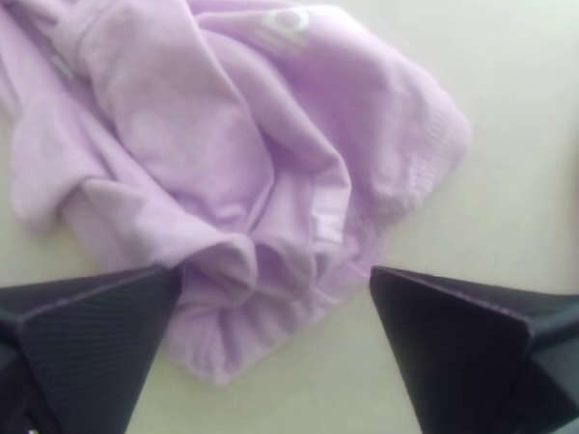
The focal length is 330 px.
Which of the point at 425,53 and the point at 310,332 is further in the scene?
the point at 310,332

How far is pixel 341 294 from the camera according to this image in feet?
0.489

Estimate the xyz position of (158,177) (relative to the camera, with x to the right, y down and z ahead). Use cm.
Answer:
(-4.9, -1.4, 11.8)

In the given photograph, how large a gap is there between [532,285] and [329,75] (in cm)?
15.1

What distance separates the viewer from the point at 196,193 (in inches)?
4.59

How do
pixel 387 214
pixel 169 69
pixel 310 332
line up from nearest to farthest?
pixel 169 69 → pixel 387 214 → pixel 310 332

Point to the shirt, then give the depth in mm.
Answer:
(201,150), 113 mm

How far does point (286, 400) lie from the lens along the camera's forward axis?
16.6 centimetres

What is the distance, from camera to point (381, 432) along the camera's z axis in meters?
0.165

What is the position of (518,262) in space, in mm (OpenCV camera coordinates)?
(118, 26, 141)

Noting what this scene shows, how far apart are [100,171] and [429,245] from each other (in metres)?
0.149

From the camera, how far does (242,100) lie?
106 millimetres

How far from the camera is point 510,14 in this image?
120 mm

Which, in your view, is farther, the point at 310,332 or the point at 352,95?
the point at 310,332

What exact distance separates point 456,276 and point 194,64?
5.79 inches

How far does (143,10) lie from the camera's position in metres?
0.102

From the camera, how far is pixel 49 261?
17.1cm

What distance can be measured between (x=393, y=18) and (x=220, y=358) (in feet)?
0.609
